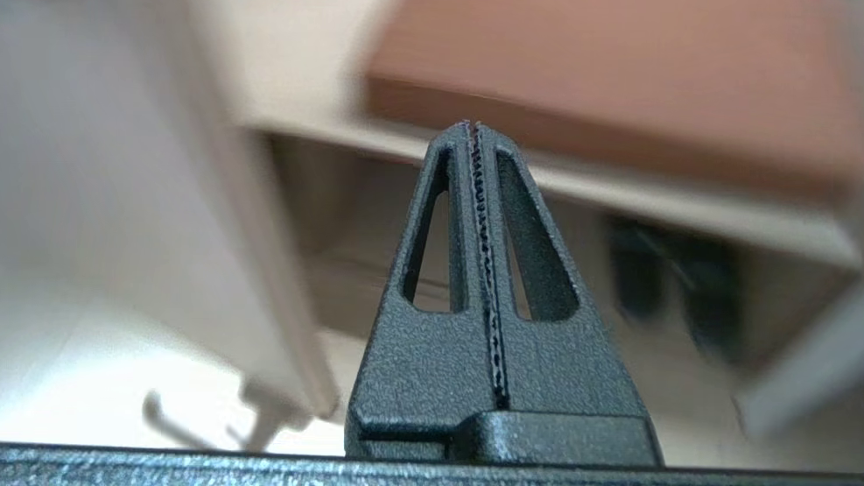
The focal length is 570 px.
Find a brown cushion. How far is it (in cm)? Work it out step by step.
Pixel: (652, 62)
Endpoints: (397, 12), (857, 98)
Span in pixels = sqrt((857 - 397)^2 + (98 - 12)^2) = 468 px
Real span: about 65.3 cm
Depth = focal length * real span / span in pixels = 570 * 65.3 / 468 = 79.5 cm
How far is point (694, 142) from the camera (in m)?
0.727
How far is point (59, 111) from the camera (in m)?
0.538
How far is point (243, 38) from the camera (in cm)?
100.1
